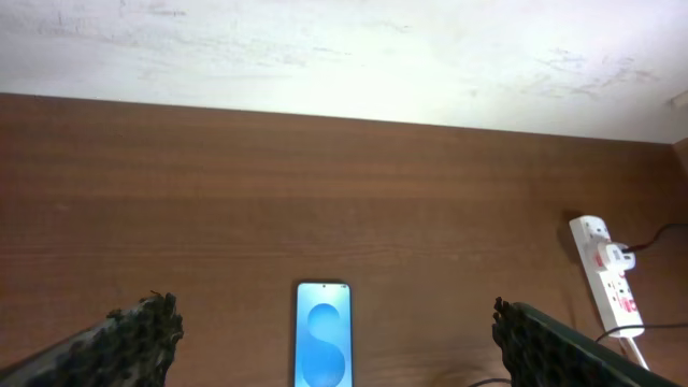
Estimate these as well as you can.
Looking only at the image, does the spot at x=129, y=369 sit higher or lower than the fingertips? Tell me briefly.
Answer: In the image, the spot at x=129, y=369 appears lower than the fingertips.
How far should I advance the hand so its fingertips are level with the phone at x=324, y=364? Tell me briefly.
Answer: Roughly 9.0 inches ahead of the tips.
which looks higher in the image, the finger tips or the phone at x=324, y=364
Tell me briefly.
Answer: The finger tips are higher in the image.
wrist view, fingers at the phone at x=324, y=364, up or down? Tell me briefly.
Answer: Shift down, then it points at the phone at x=324, y=364.
